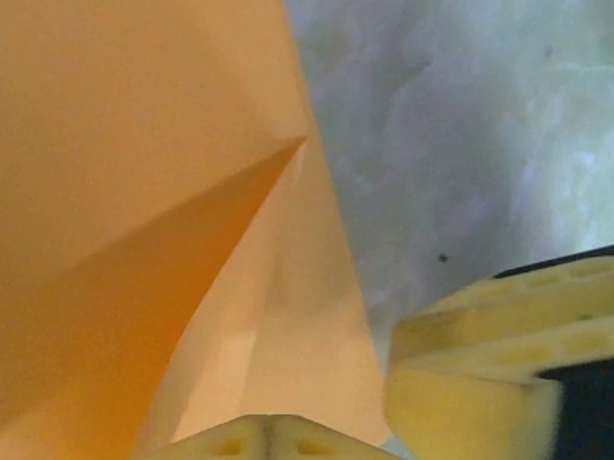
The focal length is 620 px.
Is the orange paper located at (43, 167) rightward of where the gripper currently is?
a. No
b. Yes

a

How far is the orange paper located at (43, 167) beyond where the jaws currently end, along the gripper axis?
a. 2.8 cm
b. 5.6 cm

a

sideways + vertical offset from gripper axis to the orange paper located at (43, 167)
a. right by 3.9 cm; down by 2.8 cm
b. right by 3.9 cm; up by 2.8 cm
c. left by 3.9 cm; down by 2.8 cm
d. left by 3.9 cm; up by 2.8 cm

d

